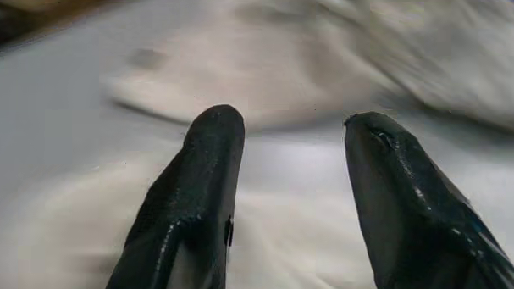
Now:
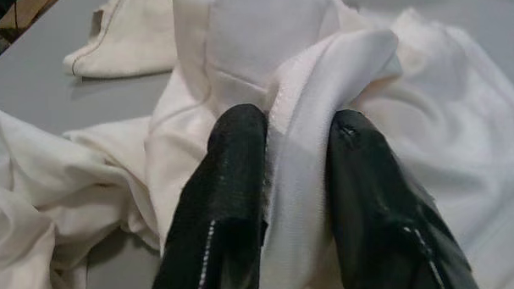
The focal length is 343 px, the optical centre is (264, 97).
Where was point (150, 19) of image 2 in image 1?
[203, 77]
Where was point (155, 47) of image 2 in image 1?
[204, 105]
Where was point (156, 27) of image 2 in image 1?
[207, 87]
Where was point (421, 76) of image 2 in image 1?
hidden
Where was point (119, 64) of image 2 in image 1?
[168, 107]
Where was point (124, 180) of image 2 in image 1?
hidden
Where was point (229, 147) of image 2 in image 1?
on the gripper
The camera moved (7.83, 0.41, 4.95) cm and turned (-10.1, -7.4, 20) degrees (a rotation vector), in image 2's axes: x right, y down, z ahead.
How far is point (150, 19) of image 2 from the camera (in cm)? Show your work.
Match in image 1: (203, 77)
Lens distortion: small
Without the rotation = (203, 77) rotated by (10.1, 7.4, -20) degrees = (233, 32)
Parallax in x = 233 − 150 = 83 px
Pixels from centre = 233 − 264 = -31 px
Depth = (focal length × move right − pixels from centre × move ahead) ÷ parallax = (343 × 7.83 − (-31) × 4.95) ÷ 83 = (2685.69 − (-153.45)) ÷ 83 = 2839.14 ÷ 83 = 34.2 cm
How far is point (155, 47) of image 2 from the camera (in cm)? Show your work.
Match in image 1: (204, 105)
Lens distortion: small
Without the rotation = (204, 105) rotated by (10.1, 7.4, -20) degrees = (244, 58)
Parallax in x = 244 − 155 = 89 px
Pixels from centre = 244 − 264 = -20 px
Depth = (focal length × move right − pixels from centre × move ahead) ÷ parallax = (343 × 7.83 − (-20) × 4.95) ÷ 89 = (2685.69 − (-99)) ÷ 89 = 2784.69 ÷ 89 = 31.3 cm
